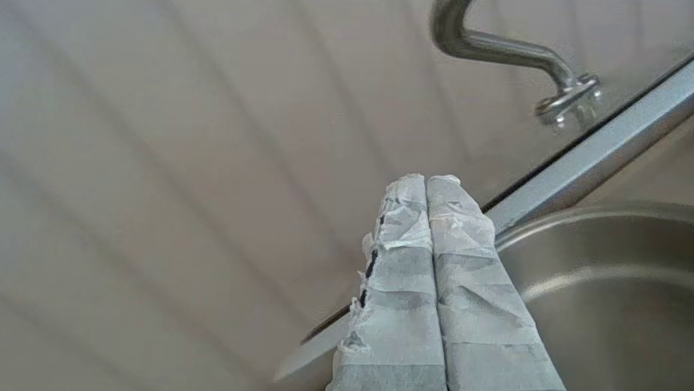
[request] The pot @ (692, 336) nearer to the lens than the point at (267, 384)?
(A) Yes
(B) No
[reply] A
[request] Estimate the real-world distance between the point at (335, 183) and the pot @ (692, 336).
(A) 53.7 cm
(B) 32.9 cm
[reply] B
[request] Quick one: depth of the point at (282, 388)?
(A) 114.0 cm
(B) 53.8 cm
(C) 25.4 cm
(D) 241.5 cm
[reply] B
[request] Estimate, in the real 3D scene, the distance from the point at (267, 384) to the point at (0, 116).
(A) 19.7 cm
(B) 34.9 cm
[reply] B
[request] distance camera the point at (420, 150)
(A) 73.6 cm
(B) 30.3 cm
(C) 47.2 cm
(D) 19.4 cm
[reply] C
